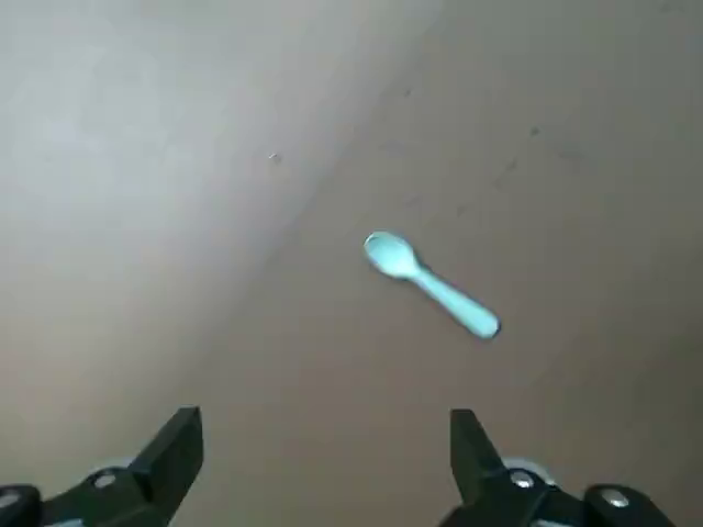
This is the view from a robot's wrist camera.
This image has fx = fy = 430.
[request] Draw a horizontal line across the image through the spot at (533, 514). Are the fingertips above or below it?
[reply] Above.
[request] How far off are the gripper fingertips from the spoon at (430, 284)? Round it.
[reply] About 28 centimetres.
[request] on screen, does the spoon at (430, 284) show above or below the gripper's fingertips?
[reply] Above.
